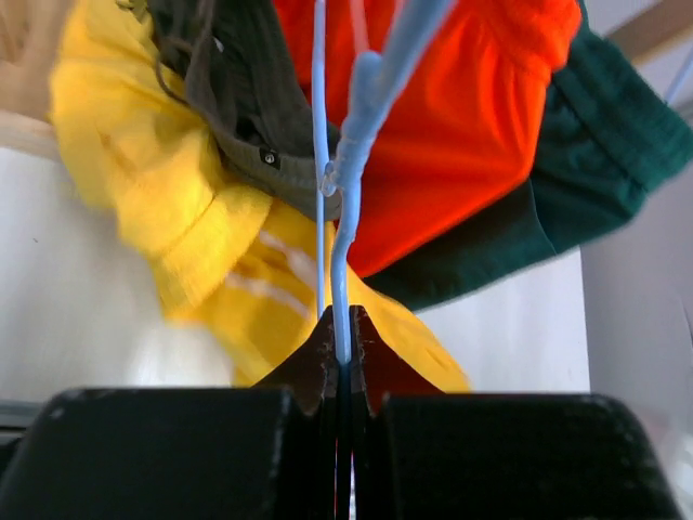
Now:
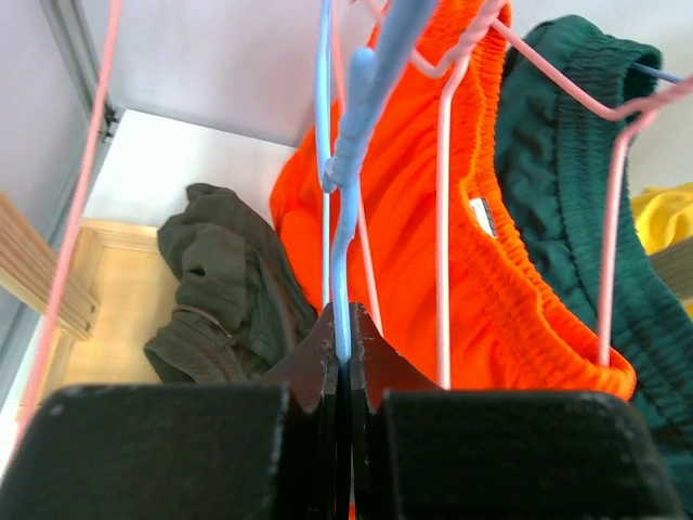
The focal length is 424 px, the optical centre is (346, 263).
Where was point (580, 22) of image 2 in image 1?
out of view
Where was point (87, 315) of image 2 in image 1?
[23, 26]
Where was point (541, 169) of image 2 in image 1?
out of view
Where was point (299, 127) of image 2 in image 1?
out of view
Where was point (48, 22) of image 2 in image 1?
out of view
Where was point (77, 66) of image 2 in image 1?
out of view
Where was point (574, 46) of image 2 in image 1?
out of view
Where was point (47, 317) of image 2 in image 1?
out of view
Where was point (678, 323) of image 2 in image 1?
[605, 46]
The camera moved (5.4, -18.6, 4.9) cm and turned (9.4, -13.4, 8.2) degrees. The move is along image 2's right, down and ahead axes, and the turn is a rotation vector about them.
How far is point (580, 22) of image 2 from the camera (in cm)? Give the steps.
In image 1: out of view, so can't triangulate
Estimated depth: about 30.9 cm
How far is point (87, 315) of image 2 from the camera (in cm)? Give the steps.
In image 1: (23, 26)
Lens distortion: small
Corrected for the turn = (23, 26) rotated by (-9.4, 13.4, -8.2) degrees = (152, 166)
Disparity in y = 166 - 315 = -149 px
Pixels from centre = 166 - 263 = -97 px
Depth = (focal length * move down - pixels from centre * move ahead) / disparity = (424 * (-18.6) - (-97) * 4.9) / (-149) = (-7886.4 - (-475.3)) / (-149) = -7411.1 / (-149) = 49.7 cm
